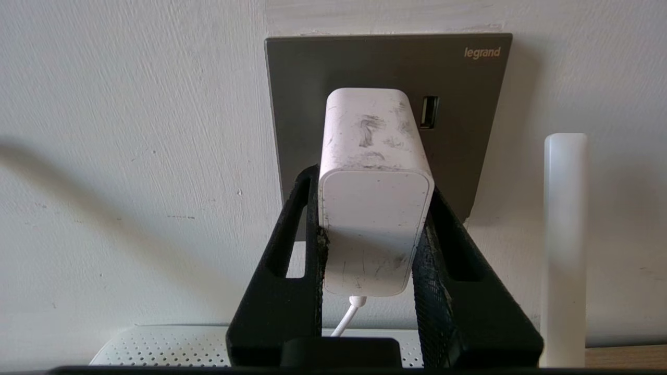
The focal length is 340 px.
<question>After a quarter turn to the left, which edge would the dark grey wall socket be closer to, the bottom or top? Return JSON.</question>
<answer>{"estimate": "top"}</answer>
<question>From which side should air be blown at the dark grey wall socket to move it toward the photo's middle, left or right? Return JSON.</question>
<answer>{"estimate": "right"}</answer>
